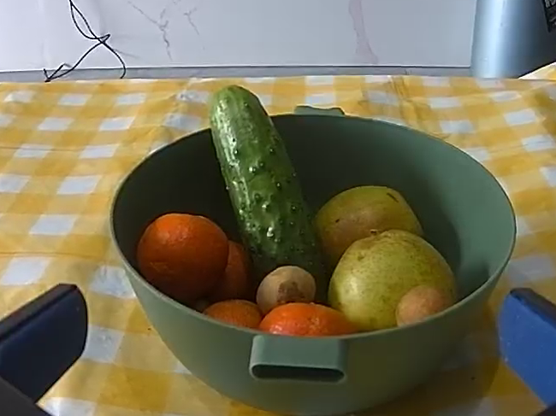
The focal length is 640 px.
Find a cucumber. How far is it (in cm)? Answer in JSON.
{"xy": [263, 196], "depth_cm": 32.6}
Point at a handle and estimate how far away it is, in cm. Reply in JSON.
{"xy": [298, 356], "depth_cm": 21.2}
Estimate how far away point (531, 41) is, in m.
1.579
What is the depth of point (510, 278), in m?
0.358
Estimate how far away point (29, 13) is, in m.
1.767
